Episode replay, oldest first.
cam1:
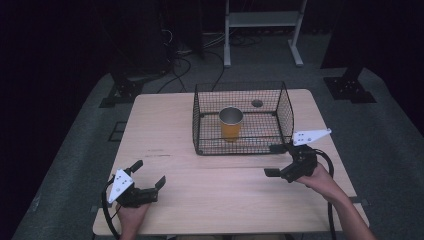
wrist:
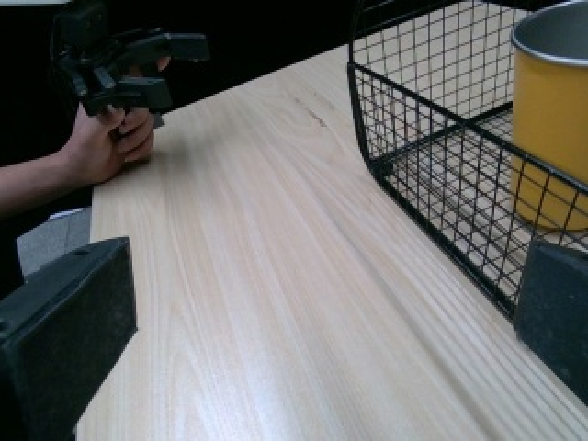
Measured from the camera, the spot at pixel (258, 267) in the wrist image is 30.0 centimeters away.
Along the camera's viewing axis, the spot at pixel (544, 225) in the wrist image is 25.9 centimeters out.
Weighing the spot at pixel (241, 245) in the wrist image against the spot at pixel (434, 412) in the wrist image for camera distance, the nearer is the spot at pixel (434, 412) in the wrist image.
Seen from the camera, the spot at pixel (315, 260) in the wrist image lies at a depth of 29.3 centimeters.
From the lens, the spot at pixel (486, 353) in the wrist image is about 21.6 centimeters away.
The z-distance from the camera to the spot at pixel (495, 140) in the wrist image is 18.2 centimeters.
